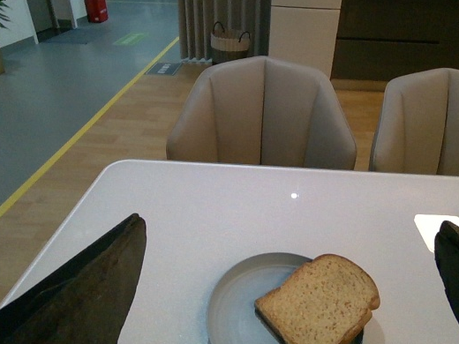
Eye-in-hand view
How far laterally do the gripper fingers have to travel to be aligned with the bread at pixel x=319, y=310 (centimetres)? 7.0 cm right.
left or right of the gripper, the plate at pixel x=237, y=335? Left.
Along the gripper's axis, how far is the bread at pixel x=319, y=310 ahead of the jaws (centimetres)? About 20.5 cm.
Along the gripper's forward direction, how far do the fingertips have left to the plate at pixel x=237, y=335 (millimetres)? About 189 mm.
